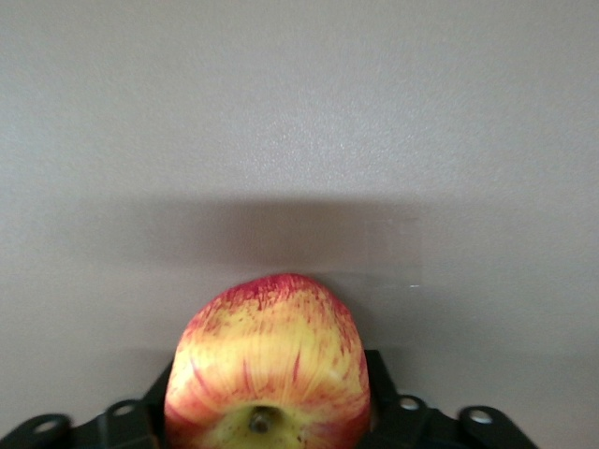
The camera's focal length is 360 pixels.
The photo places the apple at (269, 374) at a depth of 102 millimetres.
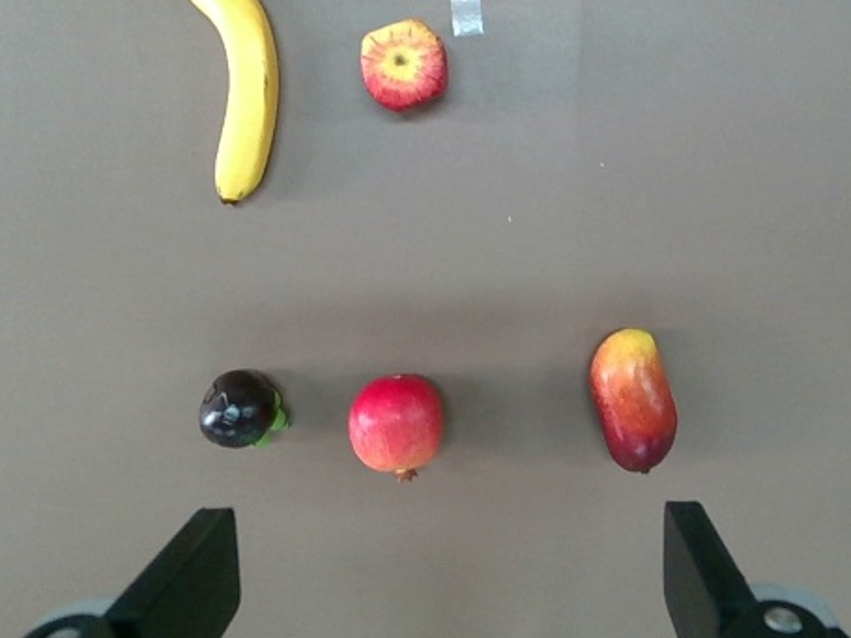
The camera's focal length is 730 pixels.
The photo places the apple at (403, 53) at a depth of 534 millimetres.
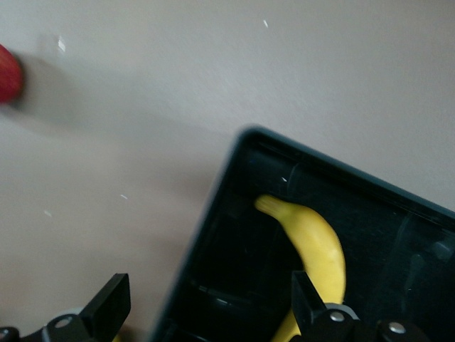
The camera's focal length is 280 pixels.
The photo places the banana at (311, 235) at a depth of 248 millimetres.
